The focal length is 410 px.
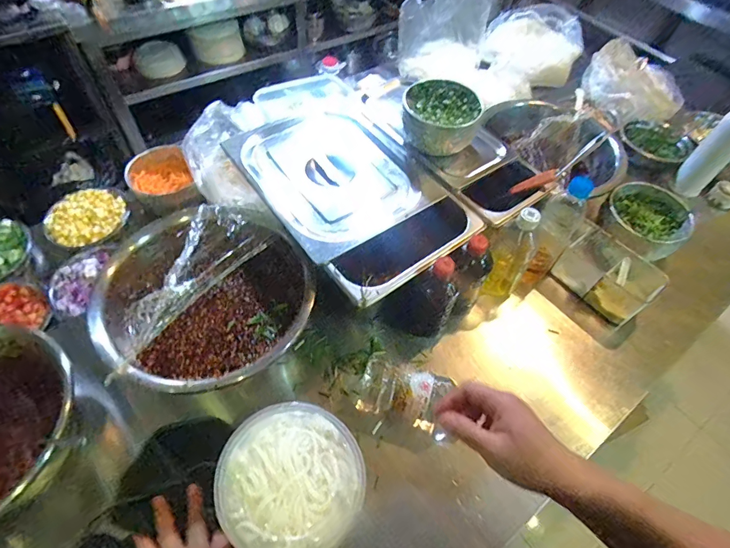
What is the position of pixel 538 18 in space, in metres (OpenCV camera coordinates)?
(0.610, -0.896, 1.445)

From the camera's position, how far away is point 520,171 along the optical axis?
0.765 m

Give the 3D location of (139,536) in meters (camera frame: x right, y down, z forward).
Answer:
(-0.268, 0.312, 0.491)

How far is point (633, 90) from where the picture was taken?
39.02 inches

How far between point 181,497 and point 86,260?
511mm

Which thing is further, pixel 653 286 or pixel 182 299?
pixel 653 286

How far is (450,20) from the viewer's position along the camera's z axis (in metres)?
1.262

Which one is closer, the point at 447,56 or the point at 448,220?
the point at 448,220

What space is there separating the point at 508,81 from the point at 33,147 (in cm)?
161.8

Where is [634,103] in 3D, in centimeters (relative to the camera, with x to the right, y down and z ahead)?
(66.1, -41.9, 101.0)

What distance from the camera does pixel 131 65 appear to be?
176.0cm

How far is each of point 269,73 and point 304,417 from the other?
2004 mm

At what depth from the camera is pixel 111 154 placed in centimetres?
159.7

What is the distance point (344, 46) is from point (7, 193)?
165.9cm

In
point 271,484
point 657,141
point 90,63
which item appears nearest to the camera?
point 271,484

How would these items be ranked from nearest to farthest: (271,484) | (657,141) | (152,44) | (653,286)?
(271,484) < (653,286) < (657,141) < (152,44)

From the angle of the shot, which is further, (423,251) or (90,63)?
(90,63)

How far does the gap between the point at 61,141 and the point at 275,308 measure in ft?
4.523

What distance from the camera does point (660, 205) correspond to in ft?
2.696

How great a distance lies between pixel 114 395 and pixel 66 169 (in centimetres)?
122.4

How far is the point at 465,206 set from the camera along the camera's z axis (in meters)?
0.677

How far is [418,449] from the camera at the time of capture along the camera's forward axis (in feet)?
1.928

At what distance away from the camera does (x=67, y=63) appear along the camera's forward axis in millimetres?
1428
